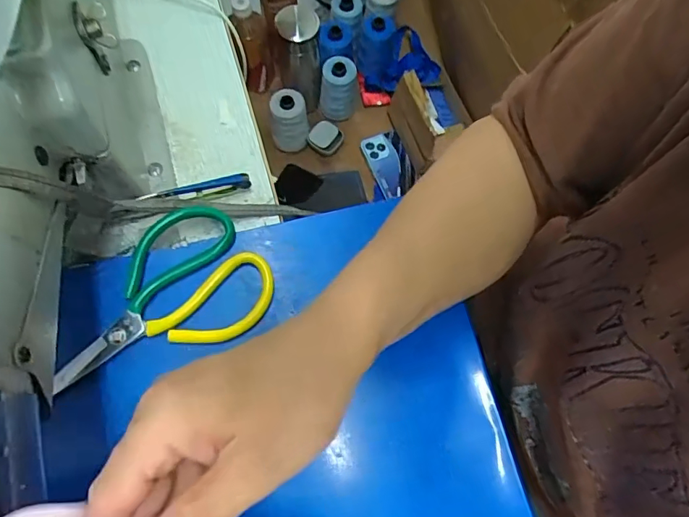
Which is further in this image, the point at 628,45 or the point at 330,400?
the point at 628,45

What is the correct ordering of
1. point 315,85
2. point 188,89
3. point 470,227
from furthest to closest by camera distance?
1. point 315,85
2. point 188,89
3. point 470,227

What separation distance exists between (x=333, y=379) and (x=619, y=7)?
252 mm

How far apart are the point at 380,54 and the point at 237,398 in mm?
844

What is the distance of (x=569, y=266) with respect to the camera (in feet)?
1.024

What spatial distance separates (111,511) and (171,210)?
253 millimetres

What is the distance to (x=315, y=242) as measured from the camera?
1.361ft

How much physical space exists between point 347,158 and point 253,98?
0.681 feet

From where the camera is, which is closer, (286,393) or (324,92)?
(286,393)

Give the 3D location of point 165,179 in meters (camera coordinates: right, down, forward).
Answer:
(-0.162, -0.071, 0.441)

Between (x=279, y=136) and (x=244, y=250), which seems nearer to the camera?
(x=244, y=250)

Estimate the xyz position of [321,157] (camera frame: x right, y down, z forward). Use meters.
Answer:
(-0.043, -0.188, 0.911)

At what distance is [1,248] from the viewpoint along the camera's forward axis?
0.861 ft

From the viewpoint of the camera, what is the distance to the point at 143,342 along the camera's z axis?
0.378m

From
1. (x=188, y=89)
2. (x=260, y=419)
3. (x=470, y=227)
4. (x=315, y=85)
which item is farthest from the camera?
(x=315, y=85)

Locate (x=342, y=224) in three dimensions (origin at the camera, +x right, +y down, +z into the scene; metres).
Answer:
(-0.002, -0.029, 0.421)

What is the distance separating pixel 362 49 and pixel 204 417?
812 millimetres

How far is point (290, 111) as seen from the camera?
816 mm

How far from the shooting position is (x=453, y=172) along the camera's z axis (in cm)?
30.7

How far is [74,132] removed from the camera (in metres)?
0.318

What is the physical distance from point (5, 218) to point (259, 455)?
19.9 cm

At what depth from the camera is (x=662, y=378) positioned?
272 millimetres

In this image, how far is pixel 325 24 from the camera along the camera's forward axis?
86.1cm
